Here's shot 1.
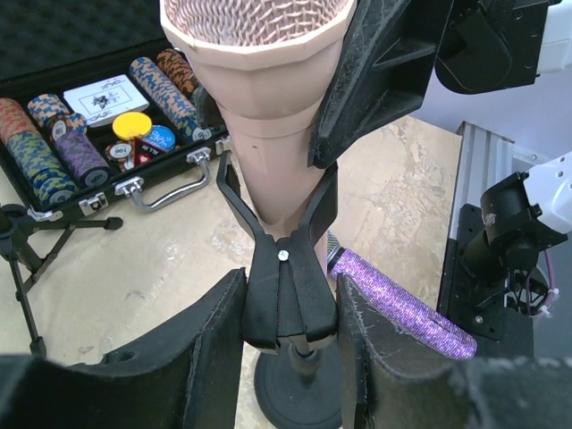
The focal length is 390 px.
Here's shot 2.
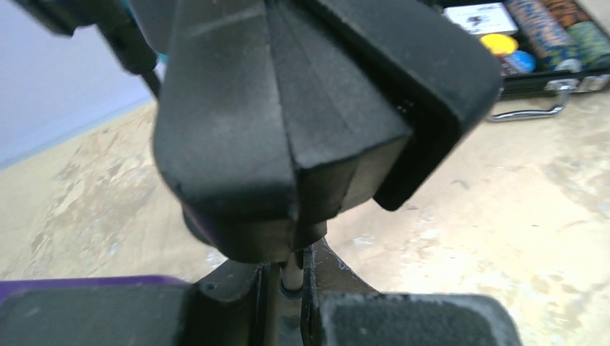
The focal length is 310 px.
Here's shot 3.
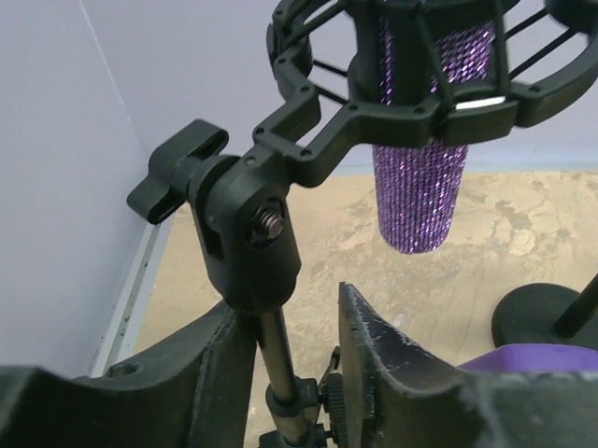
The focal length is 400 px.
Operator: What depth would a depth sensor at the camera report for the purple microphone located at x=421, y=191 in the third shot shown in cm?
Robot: 16.3
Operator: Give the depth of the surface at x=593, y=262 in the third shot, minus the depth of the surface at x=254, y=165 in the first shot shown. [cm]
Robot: 27.0
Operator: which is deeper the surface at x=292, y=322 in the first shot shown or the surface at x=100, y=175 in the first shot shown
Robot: surface at x=100, y=175 in the first shot shown
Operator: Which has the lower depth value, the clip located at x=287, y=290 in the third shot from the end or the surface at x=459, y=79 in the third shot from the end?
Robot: clip located at x=287, y=290 in the third shot from the end
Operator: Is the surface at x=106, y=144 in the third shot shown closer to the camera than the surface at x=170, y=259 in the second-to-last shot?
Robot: no
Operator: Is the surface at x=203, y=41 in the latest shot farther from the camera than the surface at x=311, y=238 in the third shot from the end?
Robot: yes
